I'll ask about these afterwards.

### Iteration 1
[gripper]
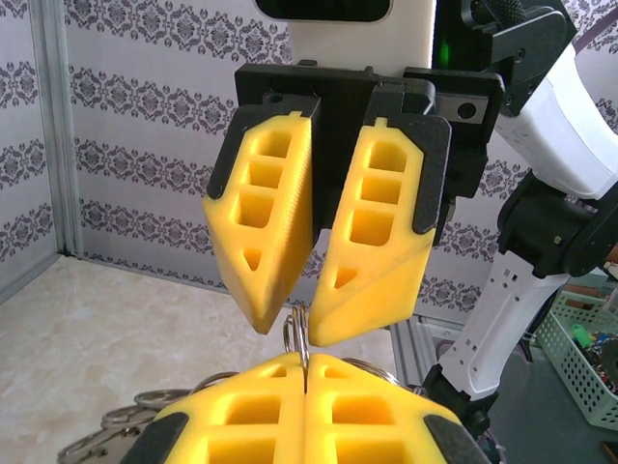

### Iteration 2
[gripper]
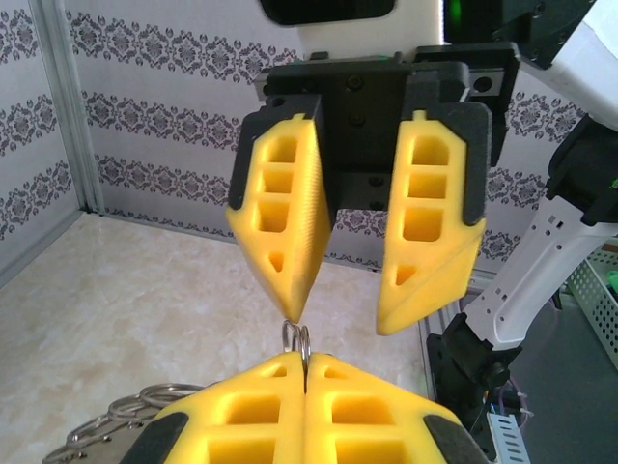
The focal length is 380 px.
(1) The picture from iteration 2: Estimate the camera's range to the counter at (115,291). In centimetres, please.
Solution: 64.6
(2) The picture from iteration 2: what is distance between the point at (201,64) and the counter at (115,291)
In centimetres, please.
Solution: 42.1
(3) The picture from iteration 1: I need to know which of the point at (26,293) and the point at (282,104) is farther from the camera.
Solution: point at (26,293)
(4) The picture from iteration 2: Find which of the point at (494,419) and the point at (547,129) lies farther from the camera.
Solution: point at (547,129)
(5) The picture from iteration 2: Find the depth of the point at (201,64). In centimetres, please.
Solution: 66.2
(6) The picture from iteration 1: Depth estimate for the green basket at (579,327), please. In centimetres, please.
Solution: 75.4
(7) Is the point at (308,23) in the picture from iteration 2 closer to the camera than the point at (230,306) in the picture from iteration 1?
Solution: Yes.
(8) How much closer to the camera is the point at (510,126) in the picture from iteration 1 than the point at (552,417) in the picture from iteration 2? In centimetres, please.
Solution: 29.6
